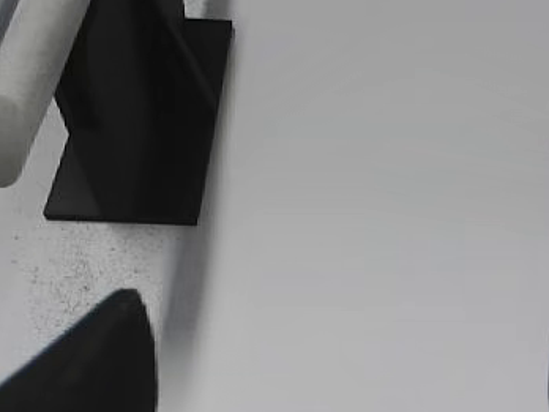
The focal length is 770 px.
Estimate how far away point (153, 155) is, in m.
0.427
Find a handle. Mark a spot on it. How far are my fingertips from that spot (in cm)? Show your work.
Where the fingertips would meet: at (360, 347), depth ≈ 12.1 cm
Handle: at (19, 87), depth ≈ 26.1 cm
Ahead = object depth - fingertip depth = 26.1 - 12.1 = 14.0 cm
Right of the fingertips ≈ -11.6 cm
Down from the fingertips ≈ -5.8 cm
Straight-line distance = √(ahead² + right² + down²) = √(14.0² + (-11.6)² + (-5.8)²) = 19.1 cm
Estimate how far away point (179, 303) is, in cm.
38.1
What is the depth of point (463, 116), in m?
0.464
